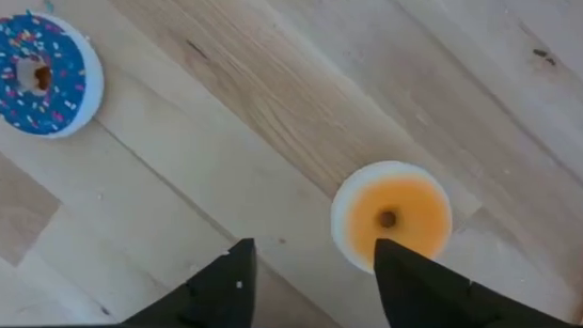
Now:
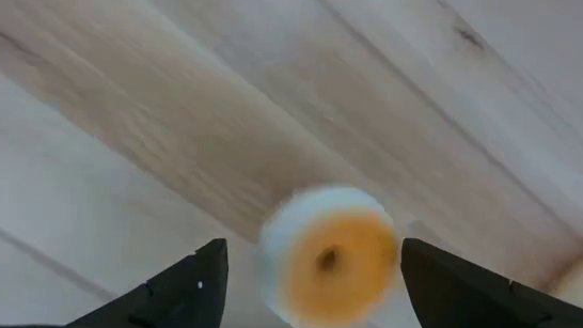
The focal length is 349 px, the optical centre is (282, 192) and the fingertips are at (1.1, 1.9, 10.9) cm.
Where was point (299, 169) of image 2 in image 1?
[387, 154]
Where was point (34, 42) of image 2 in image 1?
[212, 51]
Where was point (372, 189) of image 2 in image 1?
[443, 176]
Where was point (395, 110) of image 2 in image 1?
[475, 115]
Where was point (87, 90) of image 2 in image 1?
[241, 85]
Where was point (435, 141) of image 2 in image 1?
[507, 143]
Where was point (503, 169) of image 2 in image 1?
[570, 172]
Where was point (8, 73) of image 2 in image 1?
[191, 71]
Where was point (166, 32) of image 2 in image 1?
[303, 48]
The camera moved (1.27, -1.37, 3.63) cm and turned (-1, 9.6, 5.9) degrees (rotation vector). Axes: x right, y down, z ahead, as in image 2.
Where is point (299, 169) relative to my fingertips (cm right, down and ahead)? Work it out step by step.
In image 1: (387, 154)
Lens distortion: small
Corrected for the turn = (387, 154) rotated by (1, -9.6, -5.9) degrees = (321, 142)
Shift in y = 142 − 169 = -27 px
Pixels from centre = 142 − 192 = -50 px
Depth = (focal length × move down − pixels from centre × move ahead) ÷ shift = (349 × (-1.37) − (-50) × 3.63) ÷ (-27) = (-478.13 − (-181.5)) ÷ (-27) = -296.63 ÷ (-27) = 11.0 cm
Right of the camera = (x − centre x) × depth ÷ focal length = (299 − 282) × 11.0 ÷ 349 = 0.5 cm
Down from the camera = (y − centre y) × depth ÷ focal length = (169 − 192) × 11.0 ÷ 349 = -0.7 cm
Offset = (right, down, depth) − fingertips = (0.5, -0.7, 11.0) − (1.1, 1.9, 10.9) = (-0.6, -2.6, 0.1) cm
If I closed now, would that point be between the fingertips? no
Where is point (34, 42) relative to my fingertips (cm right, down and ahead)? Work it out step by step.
In image 1: (212, 51)
Lens distortion: small
Corrected for the turn = (212, 51) rotated by (1, -9.6, -5.9) degrees = (132, 48)
Shift in x = 132 − 34 = 98 px
Pixels from centre = 132 − 282 = -150 px
Depth = (focal length × move right − pixels from centre × move ahead) ÷ shift = (349 × 1.27 − (-150) × 3.63) ÷ 98 = (443.23 − (-544.5)) ÷ 98 = 987.73 ÷ 98 = 10.1 cm
Right of the camera = (x − centre x) × depth ÷ focal length = (34 − 282) × 10.1 ÷ 349 = -7.2 cm
Down from the camera = (y − centre y) × depth ÷ focal length = (42 − 192) × 10.1 ÷ 349 = -4.3 cm
Offset = (right, down, depth) − fingertips = (-7.2, -4.3, 10.1) − (1.1, 1.9, 10.9) = (-8.3, -6.2, -0.8) cm
If I closed now, would that point be between the fingertips? no
